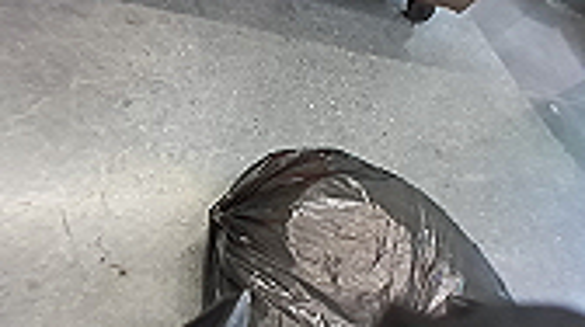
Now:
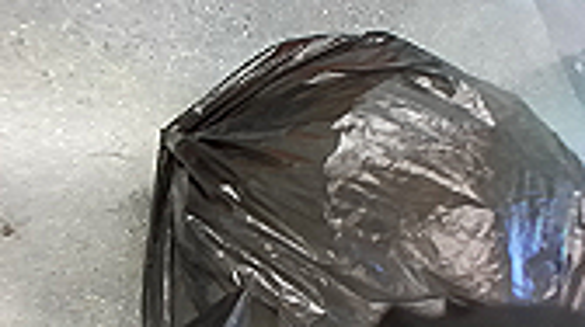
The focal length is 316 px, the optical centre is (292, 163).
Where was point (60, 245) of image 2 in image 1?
[151, 280]
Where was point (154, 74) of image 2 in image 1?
[199, 169]
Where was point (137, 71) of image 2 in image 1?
[189, 168]
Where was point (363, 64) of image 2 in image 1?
[312, 171]
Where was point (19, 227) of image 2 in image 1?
[128, 271]
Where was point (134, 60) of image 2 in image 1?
[186, 161]
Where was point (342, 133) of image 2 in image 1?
[294, 211]
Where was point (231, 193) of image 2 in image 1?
[245, 240]
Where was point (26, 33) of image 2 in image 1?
[126, 154]
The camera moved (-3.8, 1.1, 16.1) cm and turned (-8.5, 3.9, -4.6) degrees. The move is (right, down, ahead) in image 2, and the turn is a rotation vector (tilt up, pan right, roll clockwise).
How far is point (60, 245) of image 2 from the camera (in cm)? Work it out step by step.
Match in image 1: (151, 280)
Lens distortion: small
Corrected for the turn = (151, 280) rotated by (8.5, -3.9, 4.6) degrees = (124, 220)
Parallax in x = 124 − 60 = 64 px
Pixels from centre = 124 − 292 = -168 px
Depth = (focal length × move right − pixels from centre × move ahead) ÷ parallax = (316 × (-3.8) − (-168) × 16.1) ÷ 64 = (-1200.8 − (-2704.8)) ÷ 64 = 1504 ÷ 64 = 23.5 cm
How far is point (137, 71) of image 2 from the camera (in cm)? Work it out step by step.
Match in image 1: (189, 168)
Lens distortion: small
Corrected for the turn = (189, 168) rotated by (8.5, -3.9, 4.6) degrees = (165, 111)
Parallax in y = 111 − 71 = 40 px
Pixels from centre = 111 − 163 = -52 px
Depth = (focal length × move down − pixels from centre × move ahead) ÷ parallax = (316 × 1.1 − (-52) × 16.1) ÷ 40 = (347.6 − (-837.2)) ÷ 40 = 1184.8 ÷ 40 = 29.6 cm
